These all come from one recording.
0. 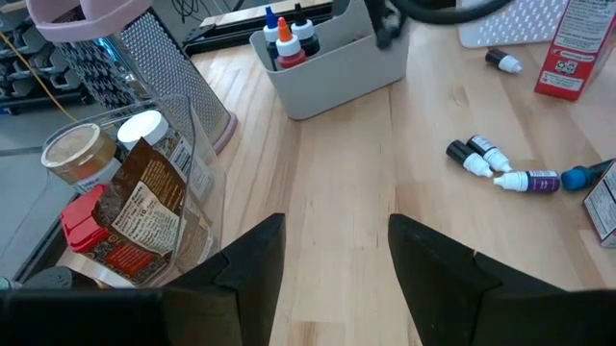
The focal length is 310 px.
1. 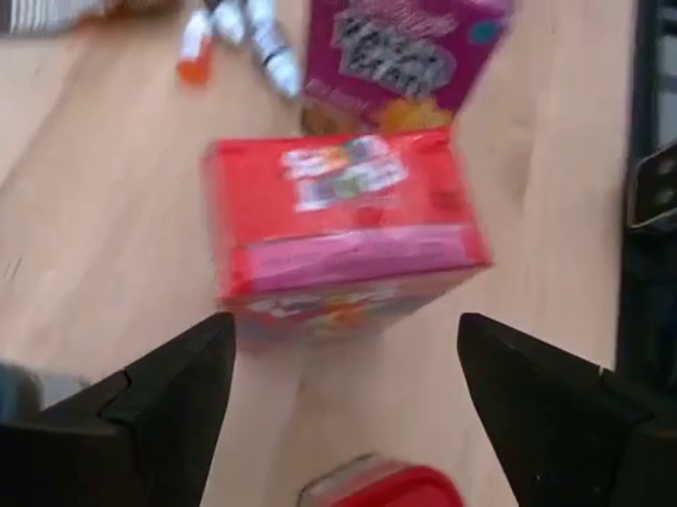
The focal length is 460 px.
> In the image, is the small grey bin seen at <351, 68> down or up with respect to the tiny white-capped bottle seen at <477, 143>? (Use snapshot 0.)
up
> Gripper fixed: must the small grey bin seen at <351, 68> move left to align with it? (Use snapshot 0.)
Yes
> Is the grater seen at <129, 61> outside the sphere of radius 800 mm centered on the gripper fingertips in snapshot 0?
No
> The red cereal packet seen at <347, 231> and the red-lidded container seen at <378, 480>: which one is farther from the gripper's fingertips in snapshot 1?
red-lidded container
